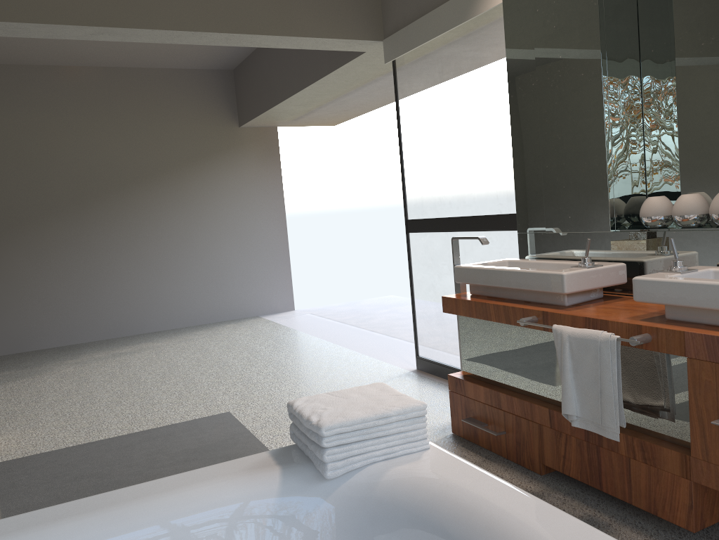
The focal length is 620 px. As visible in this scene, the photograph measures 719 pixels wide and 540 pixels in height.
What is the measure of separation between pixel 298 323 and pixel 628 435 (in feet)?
16.4

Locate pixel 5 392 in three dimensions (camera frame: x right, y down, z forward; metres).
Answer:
(-2.78, 1.01, 4.88)

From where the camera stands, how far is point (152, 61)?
22.4 ft

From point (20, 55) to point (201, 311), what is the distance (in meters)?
3.26

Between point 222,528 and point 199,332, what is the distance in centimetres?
553

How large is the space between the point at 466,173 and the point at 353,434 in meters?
4.86

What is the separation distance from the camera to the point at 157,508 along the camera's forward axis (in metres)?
1.50

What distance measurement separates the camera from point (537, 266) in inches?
118

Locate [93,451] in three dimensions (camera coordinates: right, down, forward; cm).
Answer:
(-144, 102, 337)

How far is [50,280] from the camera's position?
6.70 metres

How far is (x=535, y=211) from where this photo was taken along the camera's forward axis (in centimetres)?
312

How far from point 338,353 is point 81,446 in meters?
2.27

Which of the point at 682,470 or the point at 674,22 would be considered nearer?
the point at 682,470

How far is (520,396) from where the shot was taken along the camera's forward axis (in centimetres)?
271

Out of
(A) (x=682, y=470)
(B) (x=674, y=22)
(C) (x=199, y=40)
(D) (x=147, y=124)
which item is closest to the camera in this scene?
(A) (x=682, y=470)

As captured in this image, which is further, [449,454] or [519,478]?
[519,478]

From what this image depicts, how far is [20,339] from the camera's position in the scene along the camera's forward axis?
259 inches

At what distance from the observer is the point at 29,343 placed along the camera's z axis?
662 cm

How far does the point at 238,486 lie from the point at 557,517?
782 millimetres

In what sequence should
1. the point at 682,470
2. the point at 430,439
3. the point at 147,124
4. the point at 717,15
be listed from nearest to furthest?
the point at 682,470, the point at 717,15, the point at 430,439, the point at 147,124

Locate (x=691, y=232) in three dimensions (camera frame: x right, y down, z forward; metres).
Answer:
(1.27, -0.12, 2.38)

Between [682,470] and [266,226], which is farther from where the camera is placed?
[266,226]

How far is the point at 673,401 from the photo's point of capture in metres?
2.05
